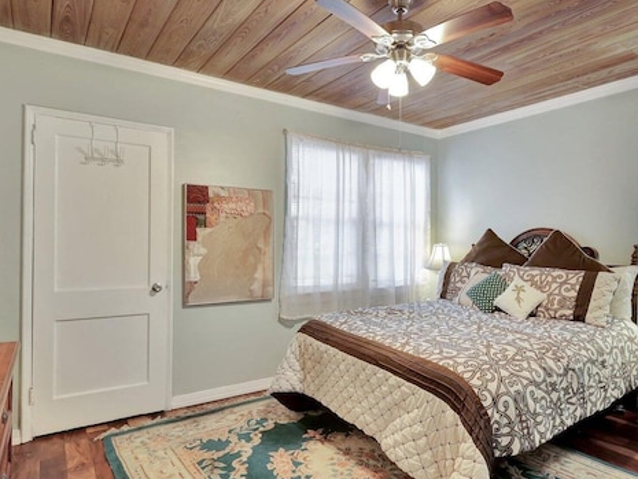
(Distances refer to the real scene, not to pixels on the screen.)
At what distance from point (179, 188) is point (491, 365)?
8.35 ft

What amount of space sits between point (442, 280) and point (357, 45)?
2.24 m

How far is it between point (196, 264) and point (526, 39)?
2.75 meters

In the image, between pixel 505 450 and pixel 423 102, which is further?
pixel 423 102

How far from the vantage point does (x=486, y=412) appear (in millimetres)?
1810

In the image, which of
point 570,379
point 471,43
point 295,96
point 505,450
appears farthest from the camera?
point 295,96

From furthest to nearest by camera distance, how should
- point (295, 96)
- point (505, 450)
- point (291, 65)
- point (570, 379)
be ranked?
point (295, 96) > point (291, 65) > point (570, 379) > point (505, 450)

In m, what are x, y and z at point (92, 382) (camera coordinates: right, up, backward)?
(-1.52, -0.97, -3.08)

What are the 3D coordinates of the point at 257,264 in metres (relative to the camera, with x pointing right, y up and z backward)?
(-0.50, -0.21, -3.71)

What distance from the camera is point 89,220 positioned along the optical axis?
121 inches

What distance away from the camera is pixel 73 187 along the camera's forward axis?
3.03m

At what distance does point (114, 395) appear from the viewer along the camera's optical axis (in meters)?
3.13

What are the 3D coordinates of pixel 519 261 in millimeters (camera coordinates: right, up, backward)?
(1778, -195, -3714)

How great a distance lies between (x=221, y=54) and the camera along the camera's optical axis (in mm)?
3069

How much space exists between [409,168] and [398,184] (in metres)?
0.25

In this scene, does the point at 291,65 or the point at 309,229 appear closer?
the point at 291,65

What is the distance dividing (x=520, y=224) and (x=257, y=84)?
2.67m

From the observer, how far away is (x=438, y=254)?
4.50 meters

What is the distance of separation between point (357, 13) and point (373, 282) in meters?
2.83

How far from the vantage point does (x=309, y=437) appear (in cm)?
273

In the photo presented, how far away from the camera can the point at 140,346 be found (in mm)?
3237

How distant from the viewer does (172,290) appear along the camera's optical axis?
3.36m

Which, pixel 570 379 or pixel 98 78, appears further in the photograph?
pixel 98 78
